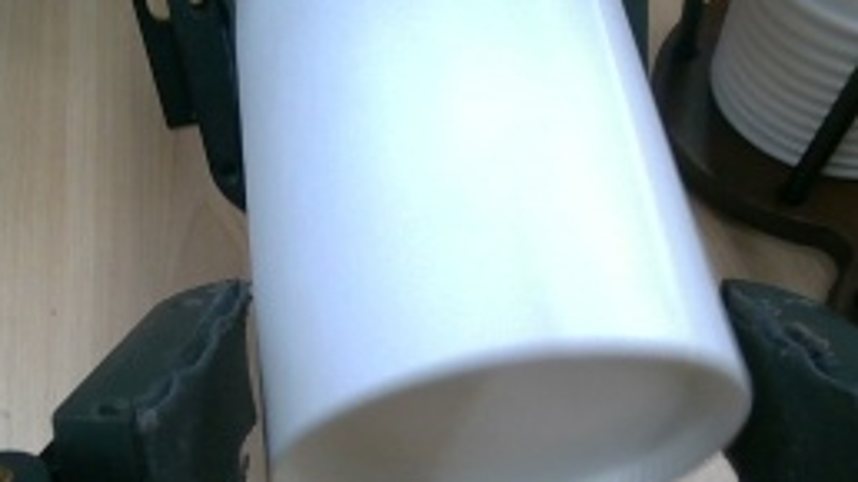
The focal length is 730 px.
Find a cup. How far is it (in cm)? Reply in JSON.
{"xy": [473, 254], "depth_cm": 6.9}
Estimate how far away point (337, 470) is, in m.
0.080
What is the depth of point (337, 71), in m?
0.096
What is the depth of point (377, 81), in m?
0.093
